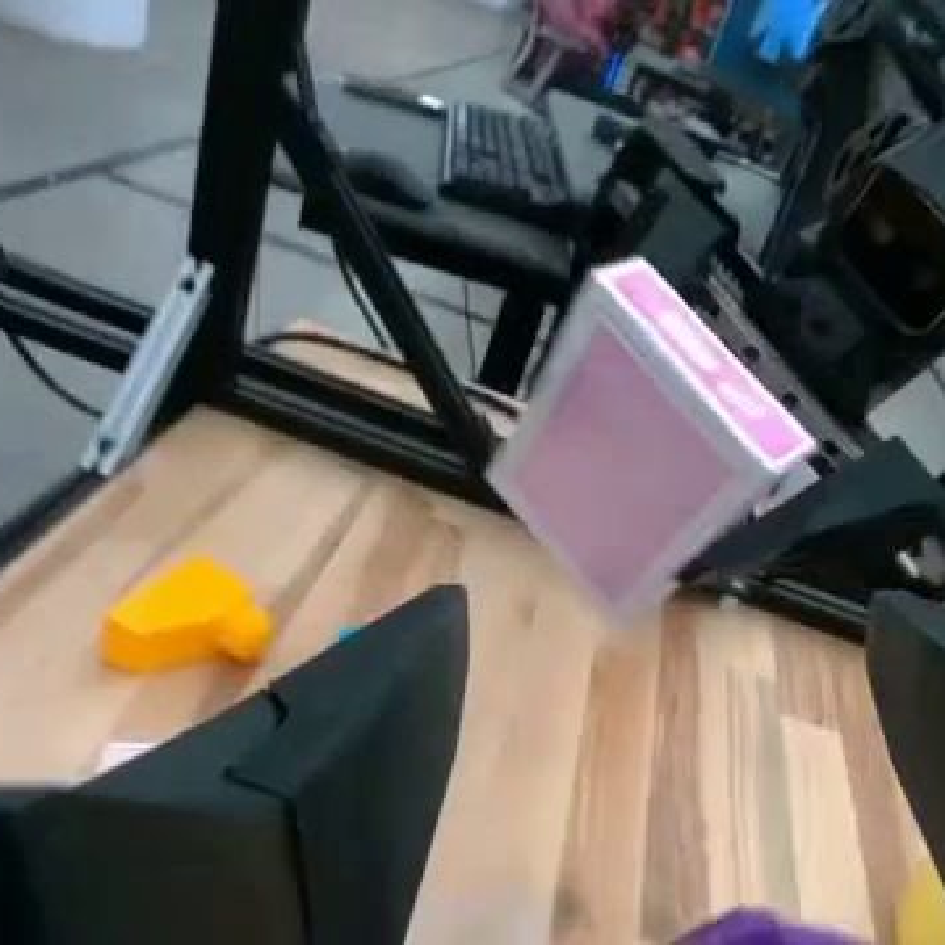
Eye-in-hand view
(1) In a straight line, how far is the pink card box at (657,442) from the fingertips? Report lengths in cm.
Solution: About 11.0 cm
